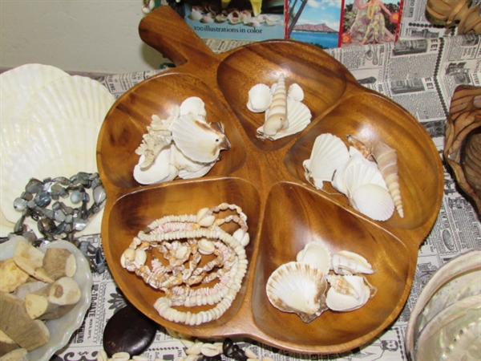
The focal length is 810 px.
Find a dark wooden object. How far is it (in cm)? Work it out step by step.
Location: (270, 182)
Opposite edges: (135, 86), (410, 285)
Size in the image = √((410 - 135)² + (285 - 86)²) = 339 px
Real size ≈ 34.2 cm
Distance = focal length × real size / size in the image = 810 × 34.2 / 339 = 81.7 cm
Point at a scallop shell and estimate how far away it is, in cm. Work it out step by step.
Location: (297, 290)
Opposite edges: (271, 274), (326, 307)
Size in the image = √((326 - 271)² + (307 - 274)²) = 64 px
Real size ≈ 6.1 cm
Distance = focal length × real size / size in the image = 810 × 6.1 / 64 = 77.2 cm
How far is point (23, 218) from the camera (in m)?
0.870
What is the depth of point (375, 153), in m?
0.826
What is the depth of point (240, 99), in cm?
88.7
